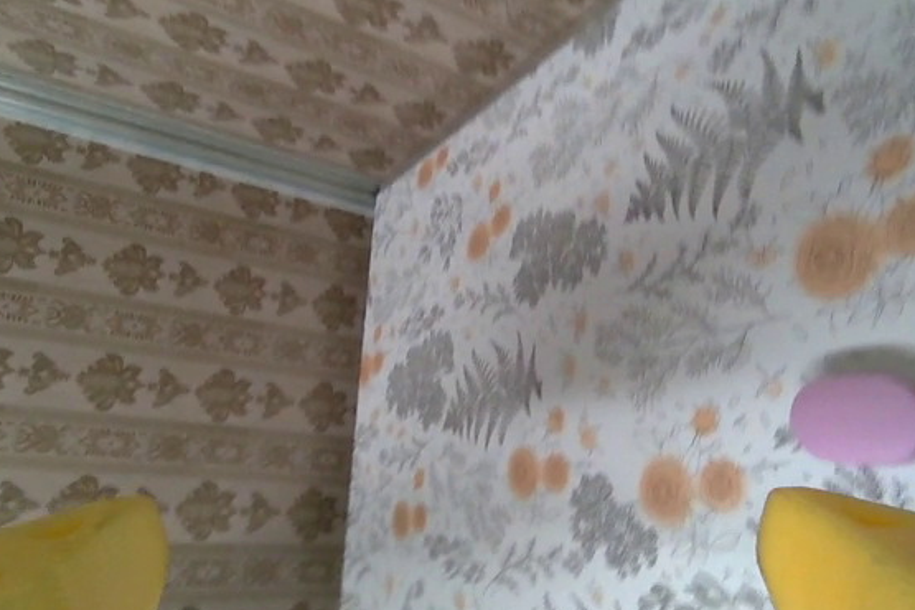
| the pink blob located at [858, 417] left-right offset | right by 18.5cm |
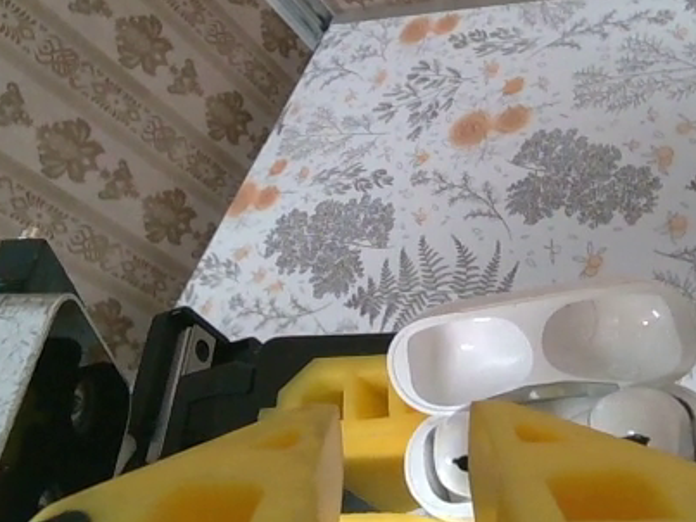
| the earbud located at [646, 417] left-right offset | right by 4.3cm |
